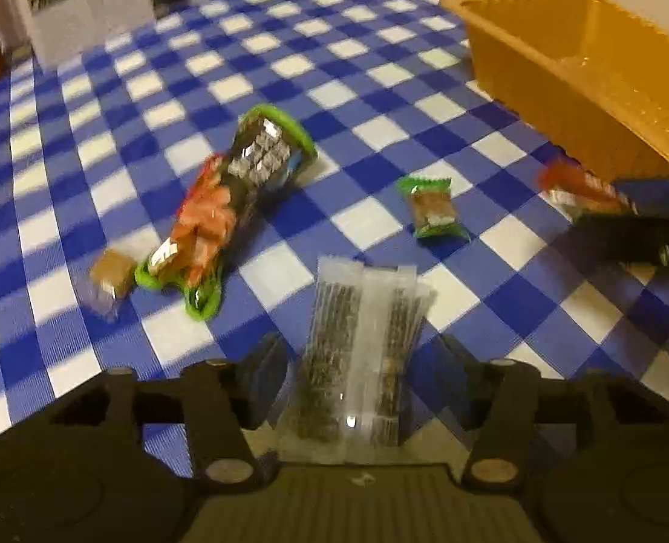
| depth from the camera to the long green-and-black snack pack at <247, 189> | 21 cm. |
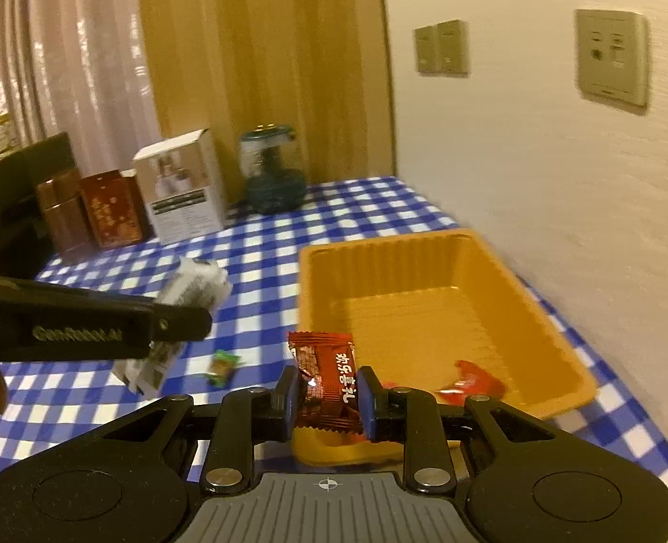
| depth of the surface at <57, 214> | 56 cm. |
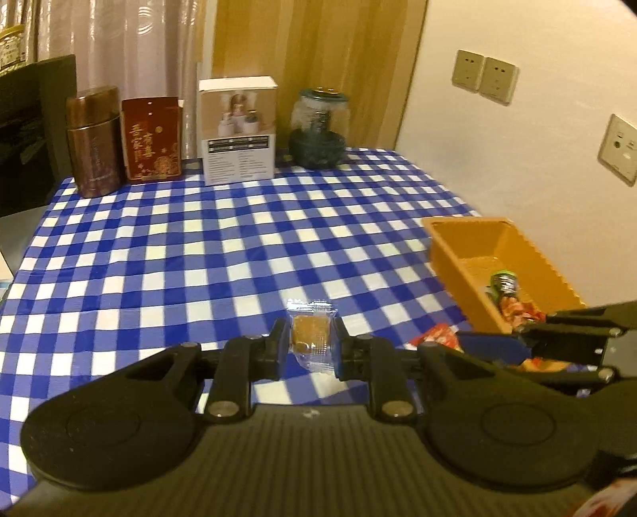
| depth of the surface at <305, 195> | 52 cm. |
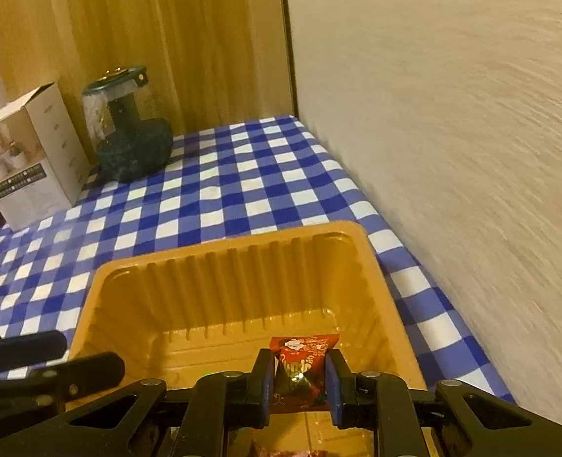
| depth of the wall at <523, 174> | 17 cm. |
